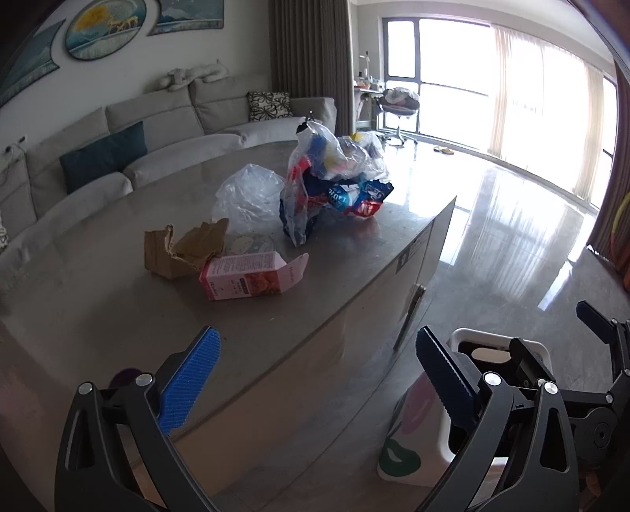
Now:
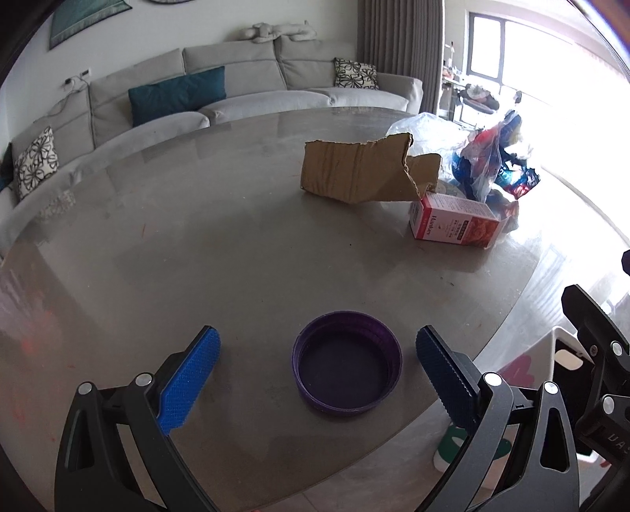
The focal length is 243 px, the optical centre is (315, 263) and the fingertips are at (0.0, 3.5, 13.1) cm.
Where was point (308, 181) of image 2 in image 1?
[148, 263]
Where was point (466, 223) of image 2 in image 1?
[242, 280]
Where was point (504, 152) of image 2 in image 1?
[322, 180]
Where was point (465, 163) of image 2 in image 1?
[282, 205]
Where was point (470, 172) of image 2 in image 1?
[285, 213]
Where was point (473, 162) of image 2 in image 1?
[289, 202]
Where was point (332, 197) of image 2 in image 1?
[161, 274]
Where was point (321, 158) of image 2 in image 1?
[150, 245]
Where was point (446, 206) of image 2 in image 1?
[221, 270]
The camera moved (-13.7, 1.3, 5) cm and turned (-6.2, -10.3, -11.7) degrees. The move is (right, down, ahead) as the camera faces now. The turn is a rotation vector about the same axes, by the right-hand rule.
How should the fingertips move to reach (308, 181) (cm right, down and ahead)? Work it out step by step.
In image 1: (148, 263)
Lens distortion: too large to triangulate
Depth ≈ 21.4 cm
Right of the camera ≈ -0.6 cm
Down from the camera ≈ -7.6 cm
Offset = (right, down, depth) − fingertips = (-0.6, -7.6, 21.4) − (0.0, 3.5, 13.1) = (-0.6, -11.1, 8.3) cm
Between the fingers? no
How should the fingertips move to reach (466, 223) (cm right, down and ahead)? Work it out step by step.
In image 1: (242, 280)
Lens distortion: too large to triangulate
Depth ≈ 15.6 cm
Right of the camera ≈ 11.3 cm
Down from the camera ≈ -3.0 cm
Offset = (right, down, depth) − fingertips = (11.3, -3.0, 15.6) − (0.0, 3.5, 13.1) = (11.3, -6.5, 2.5) cm
Between the fingers? no
